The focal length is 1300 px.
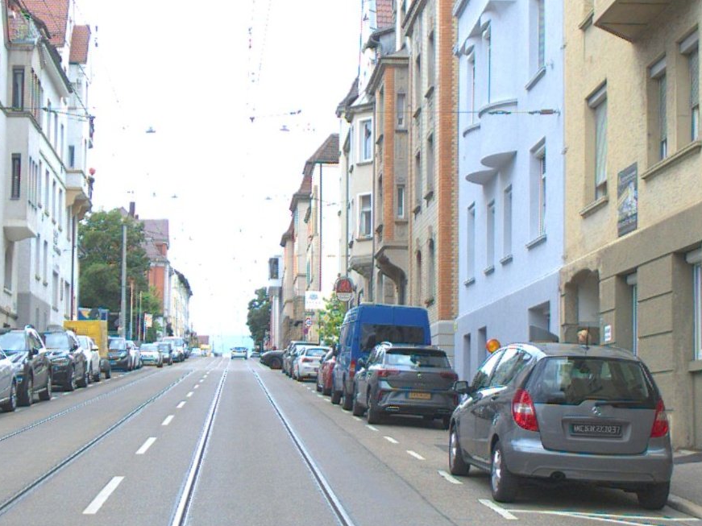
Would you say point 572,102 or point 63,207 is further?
point 63,207

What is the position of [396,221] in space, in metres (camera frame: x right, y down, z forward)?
(1.60, -1.38, 46.91)

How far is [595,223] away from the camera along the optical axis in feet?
75.5

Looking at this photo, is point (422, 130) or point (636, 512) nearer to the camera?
point (636, 512)

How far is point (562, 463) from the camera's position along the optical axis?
12.9 m

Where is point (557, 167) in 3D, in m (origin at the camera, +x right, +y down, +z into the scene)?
(3.99, -1.76, 25.71)

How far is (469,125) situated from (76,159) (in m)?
38.9

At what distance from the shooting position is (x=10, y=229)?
49.4m

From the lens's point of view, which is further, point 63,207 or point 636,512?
point 63,207

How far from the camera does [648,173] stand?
65.7 feet

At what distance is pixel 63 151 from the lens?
65982 millimetres

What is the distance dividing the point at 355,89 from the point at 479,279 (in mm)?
40053

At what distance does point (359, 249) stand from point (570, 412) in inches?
1796

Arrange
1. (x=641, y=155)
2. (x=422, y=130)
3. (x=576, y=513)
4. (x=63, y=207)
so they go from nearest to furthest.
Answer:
(x=576, y=513) < (x=641, y=155) < (x=422, y=130) < (x=63, y=207)

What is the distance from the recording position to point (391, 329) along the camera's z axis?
30.0 metres

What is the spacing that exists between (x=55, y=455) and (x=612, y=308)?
9.67 meters

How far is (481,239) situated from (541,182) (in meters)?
5.81

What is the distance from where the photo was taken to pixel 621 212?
21.5m

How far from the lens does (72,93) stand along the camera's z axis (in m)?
67.9

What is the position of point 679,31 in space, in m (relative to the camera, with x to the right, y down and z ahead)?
(4.63, -3.12, 18.99)

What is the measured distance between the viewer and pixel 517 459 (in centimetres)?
1307

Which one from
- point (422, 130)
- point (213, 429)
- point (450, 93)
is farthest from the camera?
point (422, 130)

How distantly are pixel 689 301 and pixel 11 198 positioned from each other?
35535 millimetres
